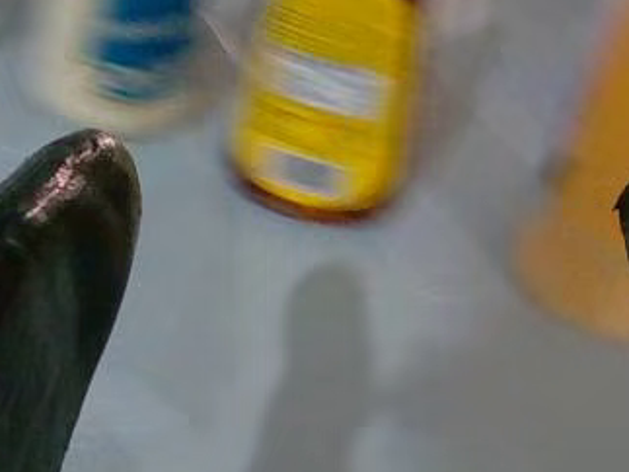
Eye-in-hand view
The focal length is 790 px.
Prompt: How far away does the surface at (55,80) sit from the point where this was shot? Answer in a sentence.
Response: The camera depth at the surface at (55,80) is 29.1 cm.

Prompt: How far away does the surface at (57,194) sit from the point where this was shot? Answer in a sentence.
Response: The camera depth at the surface at (57,194) is 8.2 cm.

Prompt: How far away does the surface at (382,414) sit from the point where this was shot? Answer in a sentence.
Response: The camera depth at the surface at (382,414) is 22.3 cm.

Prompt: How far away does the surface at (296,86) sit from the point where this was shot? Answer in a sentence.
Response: The camera depth at the surface at (296,86) is 25.4 cm.

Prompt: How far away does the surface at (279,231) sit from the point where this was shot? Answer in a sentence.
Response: The camera depth at the surface at (279,231) is 27.2 cm.

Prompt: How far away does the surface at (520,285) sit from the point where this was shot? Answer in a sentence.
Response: The camera depth at the surface at (520,285) is 27.7 cm.

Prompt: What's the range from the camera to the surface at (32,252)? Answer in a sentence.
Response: The photo places the surface at (32,252) at a depth of 7.2 cm.

